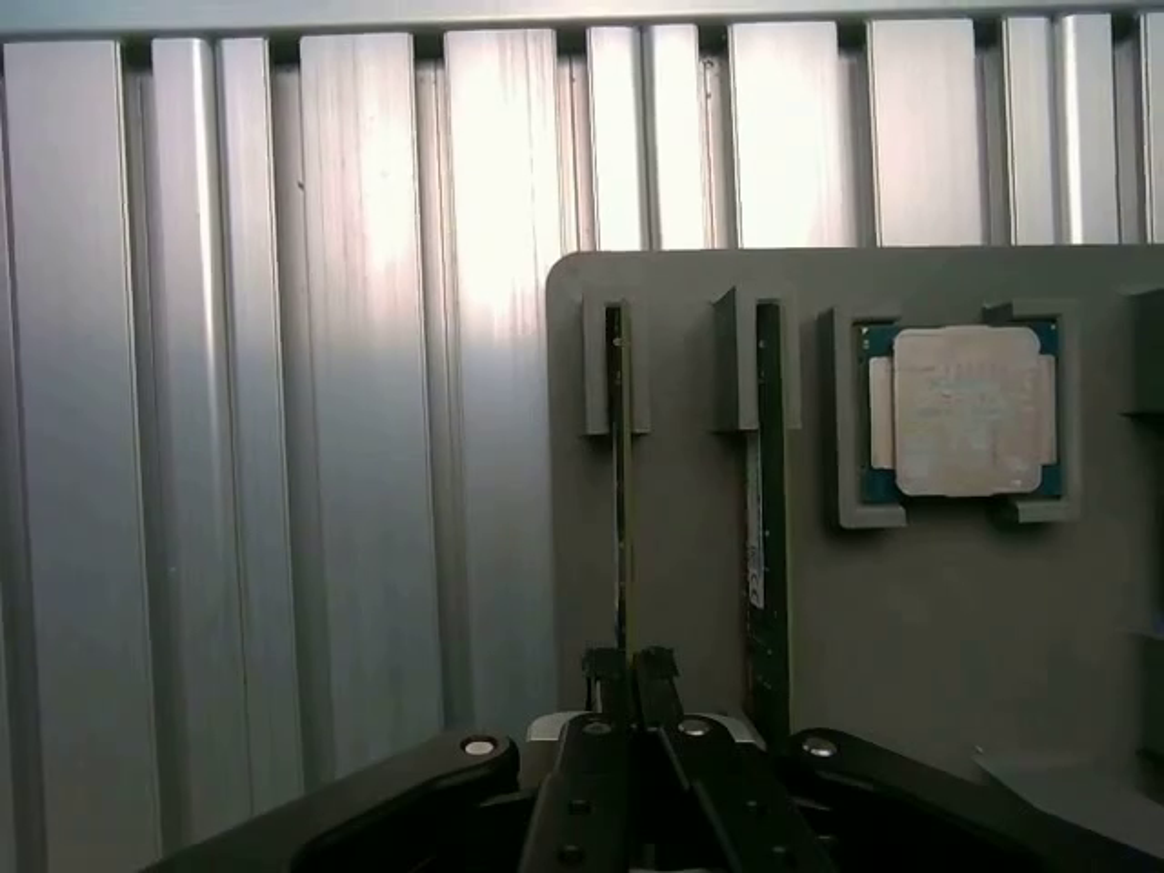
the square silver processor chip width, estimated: 0.043 meters
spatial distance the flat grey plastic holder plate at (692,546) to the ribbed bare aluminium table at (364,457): 0.093 meters
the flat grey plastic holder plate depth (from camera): 0.192 meters
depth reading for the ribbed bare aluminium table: 0.198 meters
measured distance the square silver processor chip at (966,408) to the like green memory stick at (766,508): 0.058 meters
